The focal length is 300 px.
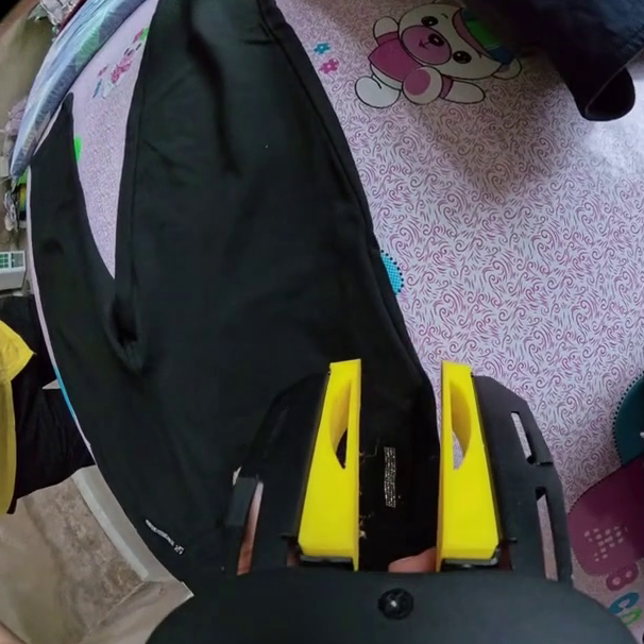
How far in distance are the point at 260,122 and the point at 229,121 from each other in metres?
0.034

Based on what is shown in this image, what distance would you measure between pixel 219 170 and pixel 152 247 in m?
0.093

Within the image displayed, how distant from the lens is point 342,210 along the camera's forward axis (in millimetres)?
208

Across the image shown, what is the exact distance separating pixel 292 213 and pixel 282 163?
0.044m

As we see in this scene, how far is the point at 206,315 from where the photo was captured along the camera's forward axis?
0.246 metres

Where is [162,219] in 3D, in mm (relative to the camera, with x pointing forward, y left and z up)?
(263, 154, 99)

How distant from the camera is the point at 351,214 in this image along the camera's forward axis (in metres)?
0.205

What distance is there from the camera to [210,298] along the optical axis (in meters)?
0.245

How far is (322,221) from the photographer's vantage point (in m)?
0.214

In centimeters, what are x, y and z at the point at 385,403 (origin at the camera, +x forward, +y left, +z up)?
(19.7, -4.3, -5.6)

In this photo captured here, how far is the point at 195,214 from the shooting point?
0.249 m

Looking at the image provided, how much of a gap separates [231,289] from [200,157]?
0.131 metres

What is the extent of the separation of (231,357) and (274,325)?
48 mm

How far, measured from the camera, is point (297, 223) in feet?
0.725

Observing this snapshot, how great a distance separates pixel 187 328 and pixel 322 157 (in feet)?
0.575

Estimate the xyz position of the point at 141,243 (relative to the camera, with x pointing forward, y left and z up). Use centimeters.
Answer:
(26.8, 17.8, 7.9)

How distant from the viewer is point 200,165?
0.249m

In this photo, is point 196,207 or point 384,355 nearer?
point 384,355

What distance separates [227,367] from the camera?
243mm
